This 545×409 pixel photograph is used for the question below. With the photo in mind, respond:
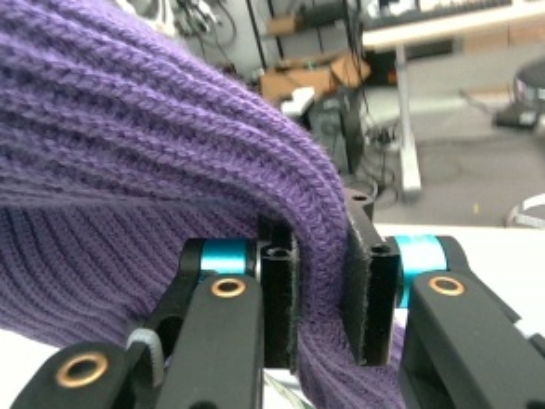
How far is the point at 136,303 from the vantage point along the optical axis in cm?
12.6

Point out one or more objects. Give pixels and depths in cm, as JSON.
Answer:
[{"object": "hat", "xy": [64, 142], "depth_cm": 7.8}]

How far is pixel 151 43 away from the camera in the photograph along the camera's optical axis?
81mm

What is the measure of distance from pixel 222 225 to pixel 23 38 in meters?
0.060

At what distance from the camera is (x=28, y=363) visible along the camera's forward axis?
399 millimetres

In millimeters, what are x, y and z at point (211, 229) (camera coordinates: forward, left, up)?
(110, 17, -7)

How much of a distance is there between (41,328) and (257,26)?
3.220 metres

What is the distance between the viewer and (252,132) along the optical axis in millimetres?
88

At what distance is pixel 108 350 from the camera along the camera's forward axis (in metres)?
0.057

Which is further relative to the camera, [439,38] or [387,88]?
[387,88]

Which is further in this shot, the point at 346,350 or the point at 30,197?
the point at 346,350

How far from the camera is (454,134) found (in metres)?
1.952

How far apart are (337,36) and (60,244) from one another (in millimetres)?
3123

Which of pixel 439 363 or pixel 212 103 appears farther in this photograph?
pixel 212 103

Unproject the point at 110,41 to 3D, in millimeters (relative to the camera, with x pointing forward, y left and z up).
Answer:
(77, 31, 31)

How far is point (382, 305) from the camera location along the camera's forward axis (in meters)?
0.087

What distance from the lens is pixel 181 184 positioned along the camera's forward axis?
0.289ft
